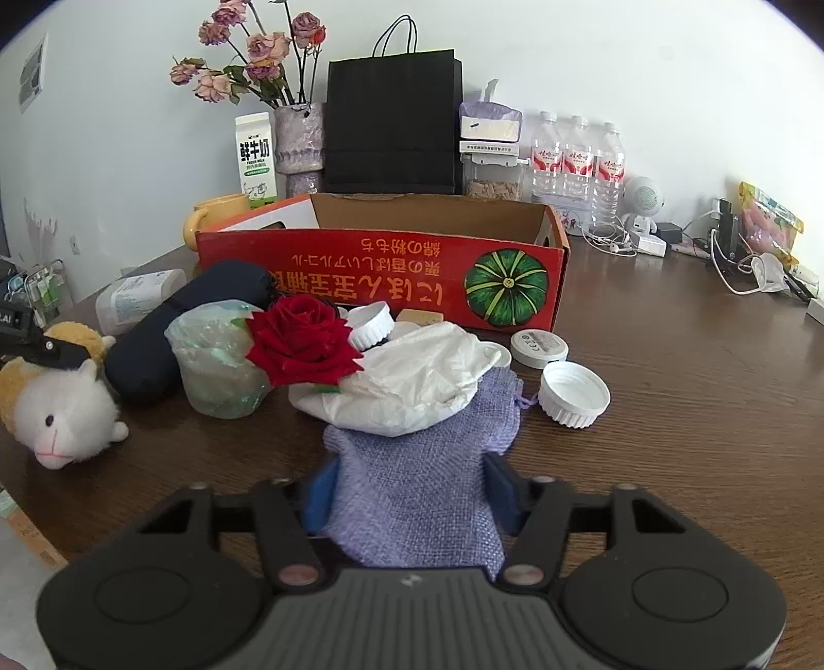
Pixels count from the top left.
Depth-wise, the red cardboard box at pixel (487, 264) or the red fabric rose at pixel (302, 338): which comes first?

the red fabric rose

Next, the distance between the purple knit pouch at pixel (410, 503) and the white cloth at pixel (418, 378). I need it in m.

about 0.071 m

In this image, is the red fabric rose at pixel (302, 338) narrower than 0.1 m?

yep

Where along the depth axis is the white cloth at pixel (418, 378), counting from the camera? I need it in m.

about 0.201 m

